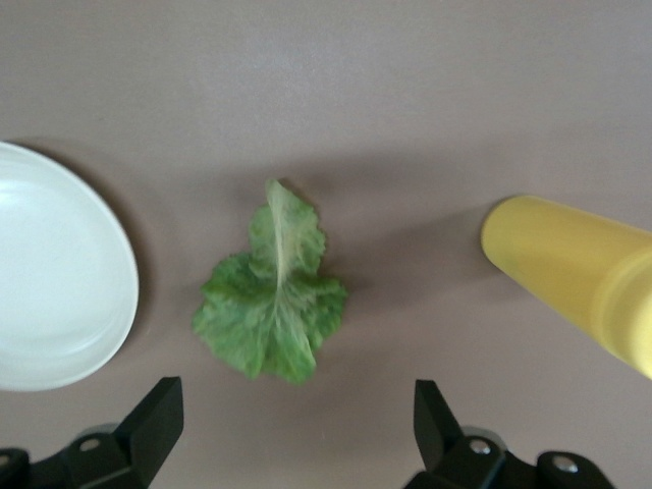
1. For a time-of-flight sensor at the lens, would the green lettuce leaf or the yellow squeeze bottle at pixel <571, 275> return its echo later? Select the yellow squeeze bottle at pixel <571, 275> or the green lettuce leaf.
(A) the yellow squeeze bottle
(B) the green lettuce leaf
B
2. Reading the picture like a line of English text, which of the green lettuce leaf or the yellow squeeze bottle at pixel <571, 275> would you reach last?
(A) the green lettuce leaf
(B) the yellow squeeze bottle
B
3. If the yellow squeeze bottle at pixel <571, 275> were spun around to face directly toward the green lettuce leaf, which side of the picture would it be facing, right or left?
(A) left
(B) right
A
